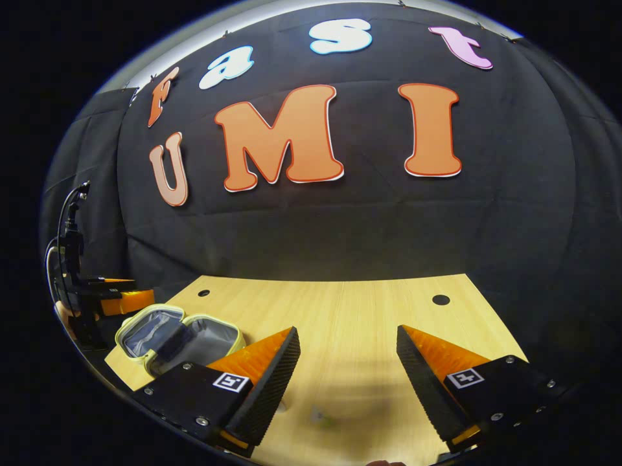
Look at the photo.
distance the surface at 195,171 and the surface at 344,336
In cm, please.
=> approximately 70.2 cm
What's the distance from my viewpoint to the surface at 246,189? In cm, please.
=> approximately 57.7 cm
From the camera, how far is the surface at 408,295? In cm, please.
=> approximately 52.7 cm
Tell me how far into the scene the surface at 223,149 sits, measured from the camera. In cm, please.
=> approximately 53.2 cm
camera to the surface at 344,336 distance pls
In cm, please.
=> approximately 42.7 cm
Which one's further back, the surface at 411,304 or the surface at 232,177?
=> the surface at 232,177
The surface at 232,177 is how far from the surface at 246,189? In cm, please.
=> approximately 6.2 cm
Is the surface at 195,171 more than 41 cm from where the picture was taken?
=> yes
